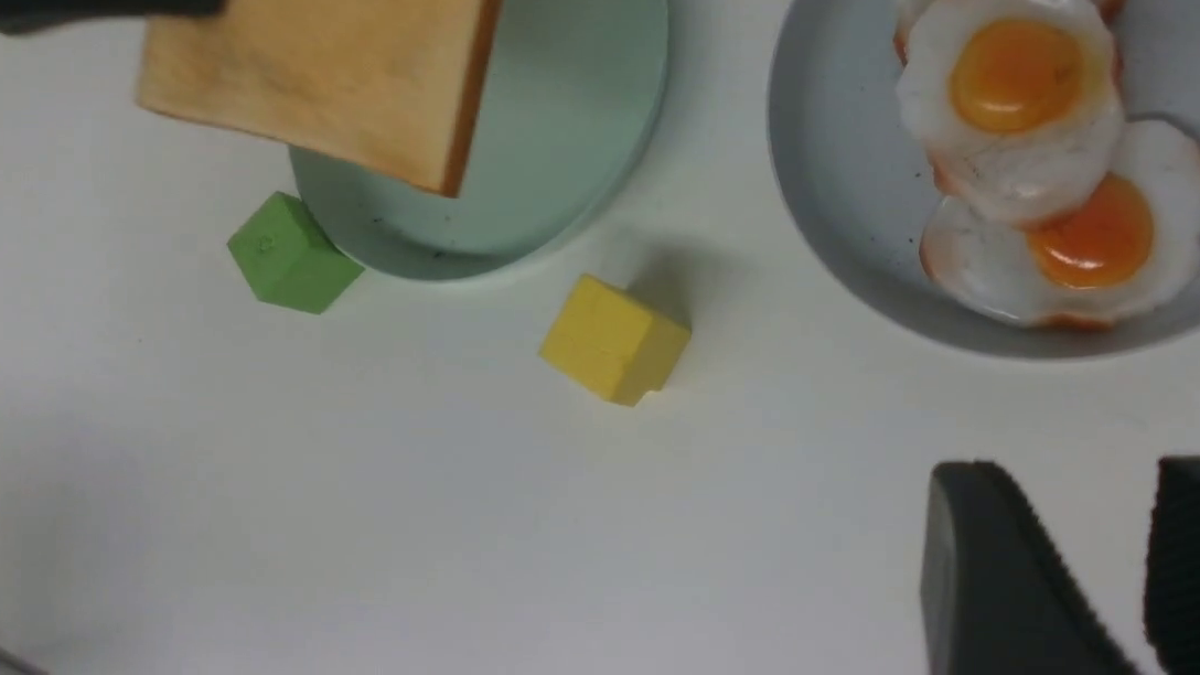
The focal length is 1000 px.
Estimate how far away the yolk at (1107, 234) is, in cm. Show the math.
True size ≈ 3.6 cm
Opposite edges: (1048, 277), (1147, 206)
Size in the image = √((1147 − 1048)² + (277 − 206)²) = 122 px
Distance from the camera = focal length × true size ÷ size in the image = 1000 × 3.6 ÷ 122 = 29.5 cm
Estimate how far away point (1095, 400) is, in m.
0.319
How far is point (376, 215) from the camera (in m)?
0.444
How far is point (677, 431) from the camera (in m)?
0.372
